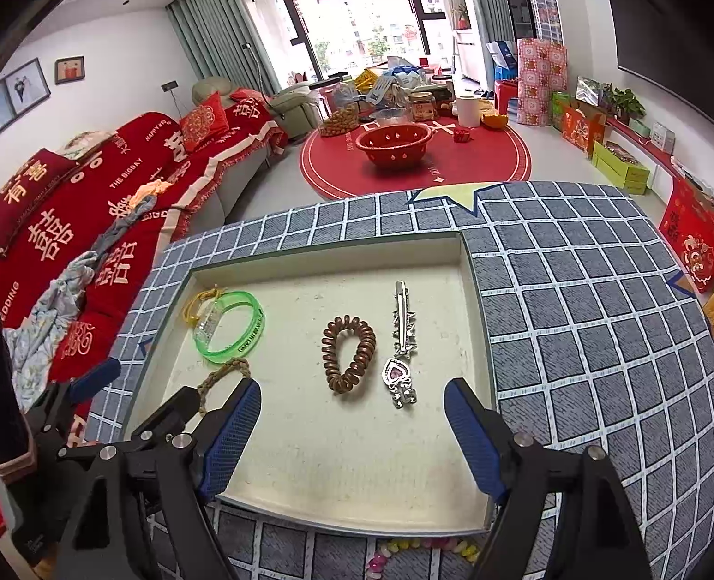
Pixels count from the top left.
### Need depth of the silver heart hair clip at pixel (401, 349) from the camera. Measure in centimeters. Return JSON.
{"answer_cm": 19.6}

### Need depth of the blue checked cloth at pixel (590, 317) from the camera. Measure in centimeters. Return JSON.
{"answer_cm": 17.3}

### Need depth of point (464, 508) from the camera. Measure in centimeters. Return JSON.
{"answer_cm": 12.0}

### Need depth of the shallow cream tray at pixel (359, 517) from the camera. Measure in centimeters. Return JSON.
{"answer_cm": 13.0}

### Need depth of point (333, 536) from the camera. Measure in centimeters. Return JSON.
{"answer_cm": 12.6}

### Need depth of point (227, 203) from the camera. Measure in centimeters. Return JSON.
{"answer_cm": 137.6}

